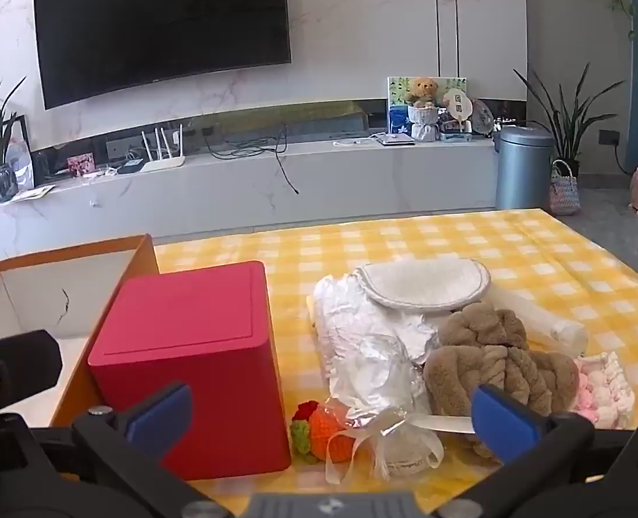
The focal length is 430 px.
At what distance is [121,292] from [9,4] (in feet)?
7.31

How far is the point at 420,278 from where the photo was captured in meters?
0.39

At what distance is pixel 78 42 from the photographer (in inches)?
60.38

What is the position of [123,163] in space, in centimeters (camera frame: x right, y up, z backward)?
(-90.1, 45.1, -184.7)

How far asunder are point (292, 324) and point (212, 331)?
0.659 ft

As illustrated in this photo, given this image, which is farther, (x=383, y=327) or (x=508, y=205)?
(x=508, y=205)

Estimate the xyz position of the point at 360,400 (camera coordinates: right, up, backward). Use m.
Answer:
(0.023, -0.077, -0.228)

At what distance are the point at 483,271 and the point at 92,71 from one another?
1.86 metres

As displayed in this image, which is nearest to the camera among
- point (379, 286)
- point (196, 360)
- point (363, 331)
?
point (196, 360)

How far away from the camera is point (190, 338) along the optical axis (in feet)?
0.81

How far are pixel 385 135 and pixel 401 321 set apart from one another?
165.9 centimetres

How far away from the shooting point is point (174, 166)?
1.71m

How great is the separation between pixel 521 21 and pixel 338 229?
179.1 cm

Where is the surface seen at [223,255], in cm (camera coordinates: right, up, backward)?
(-13.6, 0.6, -61.7)

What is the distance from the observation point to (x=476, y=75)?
1.84m

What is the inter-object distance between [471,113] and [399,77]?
371 millimetres

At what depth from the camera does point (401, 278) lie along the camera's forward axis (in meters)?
0.39

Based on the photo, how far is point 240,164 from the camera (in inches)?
66.64

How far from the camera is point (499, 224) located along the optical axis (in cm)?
65.3

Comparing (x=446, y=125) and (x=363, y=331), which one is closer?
(x=363, y=331)

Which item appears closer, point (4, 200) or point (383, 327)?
point (383, 327)

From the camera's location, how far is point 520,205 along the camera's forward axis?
5.418 ft

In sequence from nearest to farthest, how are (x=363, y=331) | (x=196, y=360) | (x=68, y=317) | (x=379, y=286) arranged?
(x=196, y=360) < (x=363, y=331) < (x=379, y=286) < (x=68, y=317)
